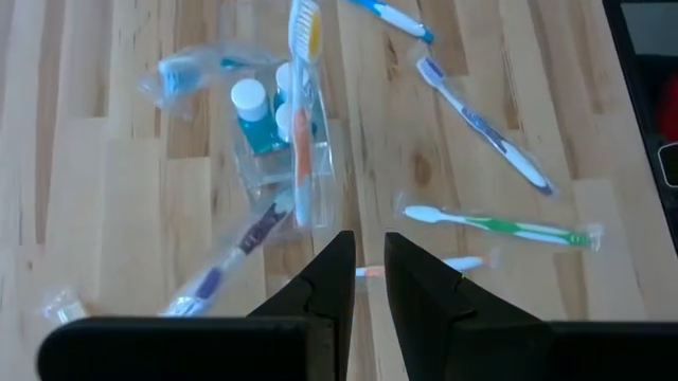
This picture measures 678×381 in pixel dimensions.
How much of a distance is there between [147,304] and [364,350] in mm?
184

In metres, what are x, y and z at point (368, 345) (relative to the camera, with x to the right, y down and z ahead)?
(0.023, 0.129, 0.289)

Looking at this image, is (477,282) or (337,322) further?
(477,282)

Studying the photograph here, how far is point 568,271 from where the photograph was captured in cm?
32.1

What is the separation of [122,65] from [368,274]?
30.2 centimetres

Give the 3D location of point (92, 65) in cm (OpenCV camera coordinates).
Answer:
(-23.4, -12.1, 31.9)

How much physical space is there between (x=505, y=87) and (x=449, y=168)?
0.376 ft

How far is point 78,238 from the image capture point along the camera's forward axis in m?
0.286

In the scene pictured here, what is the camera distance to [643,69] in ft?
1.256

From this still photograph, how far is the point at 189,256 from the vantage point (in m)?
0.292

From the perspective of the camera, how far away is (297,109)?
20.9 cm

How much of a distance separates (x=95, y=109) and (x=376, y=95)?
0.861ft

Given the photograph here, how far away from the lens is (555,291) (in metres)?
0.315

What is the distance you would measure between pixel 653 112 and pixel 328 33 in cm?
36.2

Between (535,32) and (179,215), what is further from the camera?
(535,32)

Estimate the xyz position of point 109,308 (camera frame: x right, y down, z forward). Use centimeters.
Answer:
(-18.9, 9.4, 27.6)

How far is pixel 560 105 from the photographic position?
362mm

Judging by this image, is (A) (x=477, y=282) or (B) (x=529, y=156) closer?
(A) (x=477, y=282)

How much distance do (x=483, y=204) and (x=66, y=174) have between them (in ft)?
1.242

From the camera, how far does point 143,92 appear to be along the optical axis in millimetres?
319

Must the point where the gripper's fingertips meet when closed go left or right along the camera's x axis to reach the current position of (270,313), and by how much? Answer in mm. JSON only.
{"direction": "left", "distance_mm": 23}

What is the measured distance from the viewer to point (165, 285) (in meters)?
0.285

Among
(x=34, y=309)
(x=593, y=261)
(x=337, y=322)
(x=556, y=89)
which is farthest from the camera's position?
(x=556, y=89)

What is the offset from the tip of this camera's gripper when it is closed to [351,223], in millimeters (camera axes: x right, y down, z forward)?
(-1, 9, 202)

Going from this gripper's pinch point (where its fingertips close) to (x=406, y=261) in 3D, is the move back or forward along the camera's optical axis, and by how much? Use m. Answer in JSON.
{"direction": "back", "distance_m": 0.026}

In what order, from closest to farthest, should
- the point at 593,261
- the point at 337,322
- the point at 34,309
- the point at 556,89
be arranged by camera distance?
the point at 337,322, the point at 34,309, the point at 593,261, the point at 556,89

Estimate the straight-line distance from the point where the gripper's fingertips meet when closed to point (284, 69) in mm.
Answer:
168
